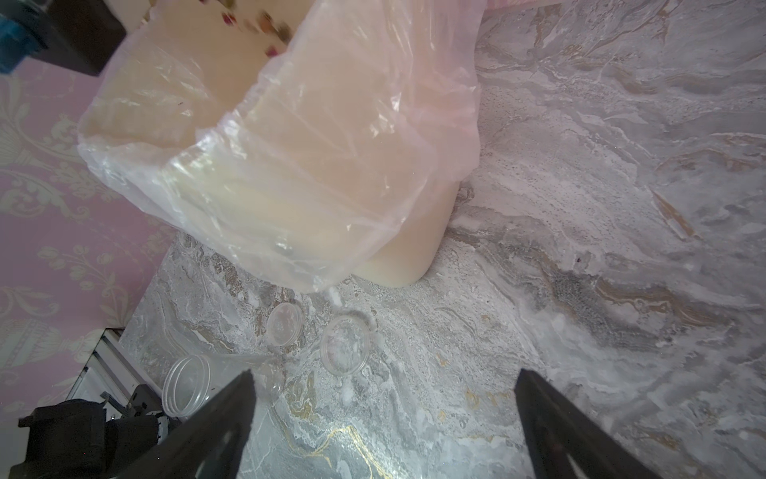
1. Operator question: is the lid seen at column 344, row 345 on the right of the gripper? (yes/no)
No
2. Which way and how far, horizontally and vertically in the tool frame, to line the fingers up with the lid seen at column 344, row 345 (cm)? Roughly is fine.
5 to the left, 18 down
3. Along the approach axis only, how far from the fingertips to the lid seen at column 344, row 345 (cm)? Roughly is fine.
18
